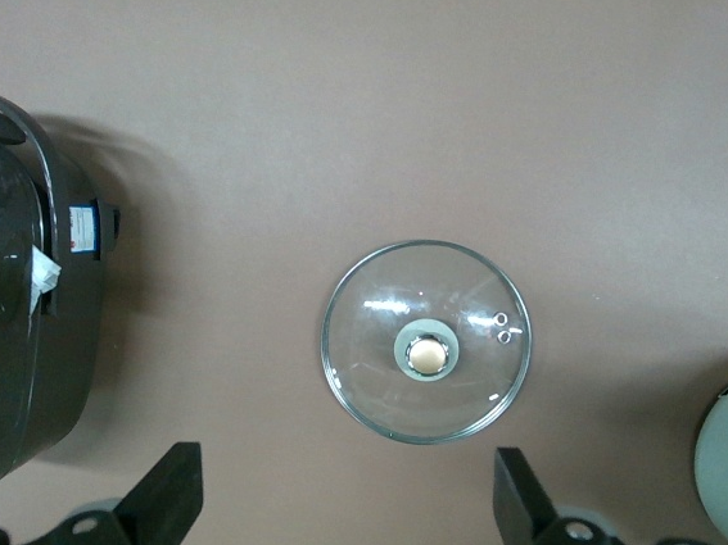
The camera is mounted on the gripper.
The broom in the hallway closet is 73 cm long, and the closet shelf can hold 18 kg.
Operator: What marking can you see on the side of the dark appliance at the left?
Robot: It has a small white label with blue edging.
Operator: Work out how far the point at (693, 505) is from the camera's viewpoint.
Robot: approx. 55.6 centimetres
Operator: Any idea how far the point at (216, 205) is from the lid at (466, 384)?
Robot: approx. 35.3 centimetres
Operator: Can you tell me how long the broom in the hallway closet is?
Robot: 73 cm.
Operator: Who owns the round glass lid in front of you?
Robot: I can't tell from the photo.
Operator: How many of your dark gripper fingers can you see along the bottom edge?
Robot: Two.
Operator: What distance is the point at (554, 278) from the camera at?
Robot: approx. 55.2 centimetres
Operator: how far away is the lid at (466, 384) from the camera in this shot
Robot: approx. 56.7 centimetres
